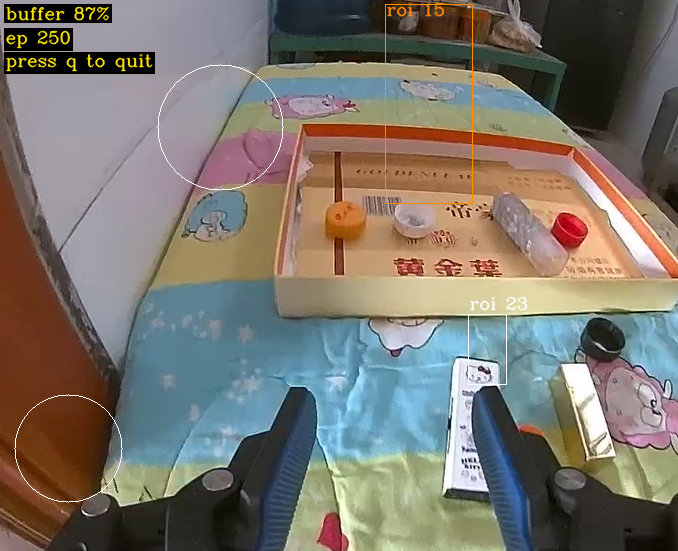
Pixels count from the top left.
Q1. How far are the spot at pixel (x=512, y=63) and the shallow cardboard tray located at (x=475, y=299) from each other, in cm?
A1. 102.3 centimetres

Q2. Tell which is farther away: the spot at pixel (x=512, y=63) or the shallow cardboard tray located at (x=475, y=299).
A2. The spot at pixel (x=512, y=63)

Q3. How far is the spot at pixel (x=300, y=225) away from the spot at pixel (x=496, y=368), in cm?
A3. 17.6 centimetres

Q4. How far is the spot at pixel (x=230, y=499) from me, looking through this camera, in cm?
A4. 7.4 centimetres

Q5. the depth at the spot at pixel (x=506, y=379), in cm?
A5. 22.1 centimetres

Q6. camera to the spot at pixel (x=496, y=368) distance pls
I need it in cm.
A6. 21.5 centimetres

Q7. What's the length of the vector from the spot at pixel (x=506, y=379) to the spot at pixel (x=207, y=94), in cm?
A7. 41.5 centimetres

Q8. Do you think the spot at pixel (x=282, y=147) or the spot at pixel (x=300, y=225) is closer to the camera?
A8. The spot at pixel (x=300, y=225)

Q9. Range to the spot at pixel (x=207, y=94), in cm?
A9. 43.3 centimetres

